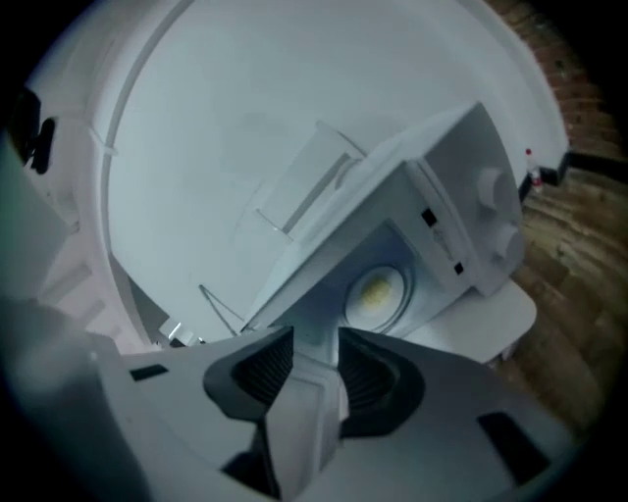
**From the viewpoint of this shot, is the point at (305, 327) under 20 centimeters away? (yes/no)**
no

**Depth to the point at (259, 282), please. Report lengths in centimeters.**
61 centimeters

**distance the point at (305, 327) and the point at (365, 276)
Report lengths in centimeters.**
20 centimeters

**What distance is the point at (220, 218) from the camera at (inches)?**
20 inches

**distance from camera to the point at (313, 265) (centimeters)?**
17 centimeters

